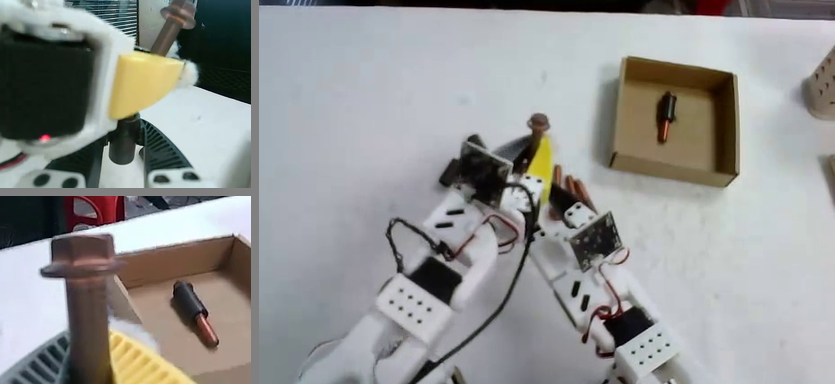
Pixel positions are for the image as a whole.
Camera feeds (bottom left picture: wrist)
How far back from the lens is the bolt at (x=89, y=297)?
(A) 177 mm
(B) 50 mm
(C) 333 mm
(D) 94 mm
(D) 94 mm
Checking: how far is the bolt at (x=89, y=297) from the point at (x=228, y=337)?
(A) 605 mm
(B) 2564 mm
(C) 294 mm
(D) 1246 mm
(C) 294 mm
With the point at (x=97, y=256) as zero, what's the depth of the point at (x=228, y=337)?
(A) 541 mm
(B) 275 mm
(B) 275 mm
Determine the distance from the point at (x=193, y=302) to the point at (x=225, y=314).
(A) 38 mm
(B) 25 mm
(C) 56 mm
(A) 38 mm
